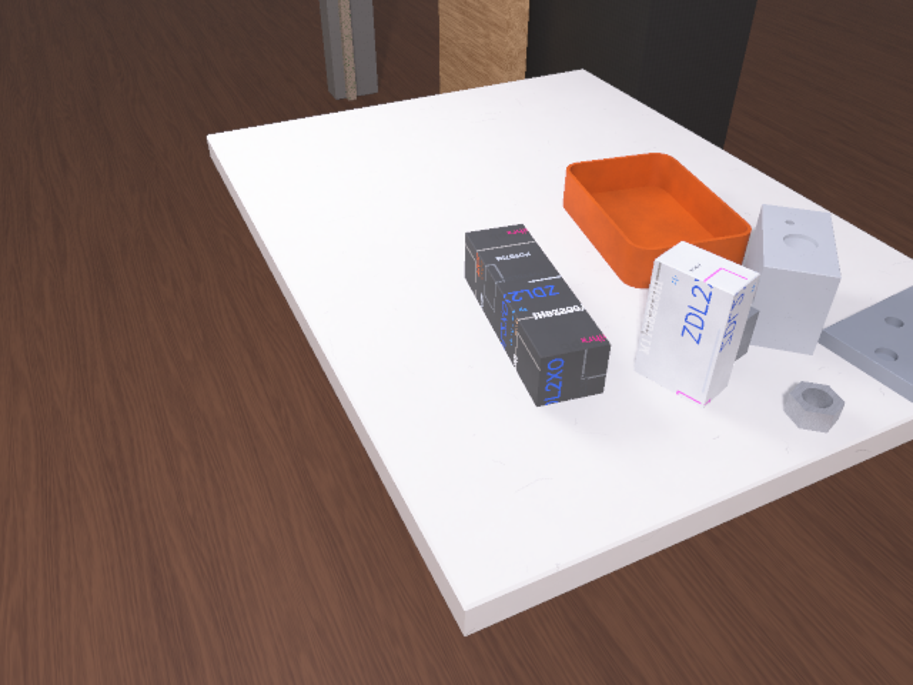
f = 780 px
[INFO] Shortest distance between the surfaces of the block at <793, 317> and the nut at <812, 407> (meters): 0.06
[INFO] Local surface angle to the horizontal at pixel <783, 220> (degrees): 2
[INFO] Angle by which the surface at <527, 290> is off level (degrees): 0
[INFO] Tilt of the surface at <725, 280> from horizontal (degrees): 1
